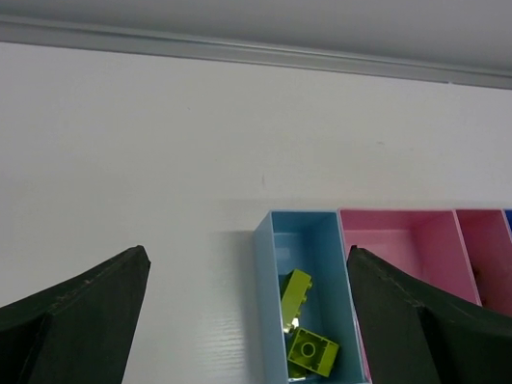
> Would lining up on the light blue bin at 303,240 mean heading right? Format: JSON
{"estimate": true}
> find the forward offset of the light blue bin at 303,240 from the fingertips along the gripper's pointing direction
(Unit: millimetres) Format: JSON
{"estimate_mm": 173}
